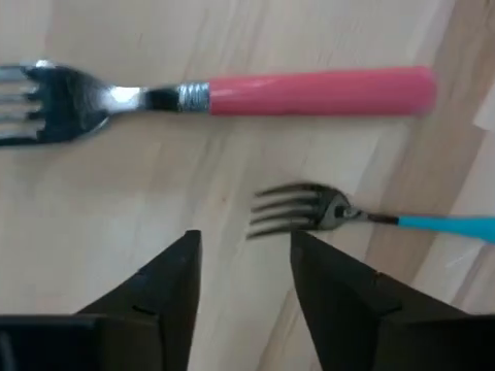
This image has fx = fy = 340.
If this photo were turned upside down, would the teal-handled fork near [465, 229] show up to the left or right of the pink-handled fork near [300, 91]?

Left

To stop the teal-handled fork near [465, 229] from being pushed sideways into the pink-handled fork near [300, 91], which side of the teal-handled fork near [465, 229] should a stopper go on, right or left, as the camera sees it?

Left

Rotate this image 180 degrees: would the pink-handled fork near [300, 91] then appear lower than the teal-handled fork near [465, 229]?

Yes

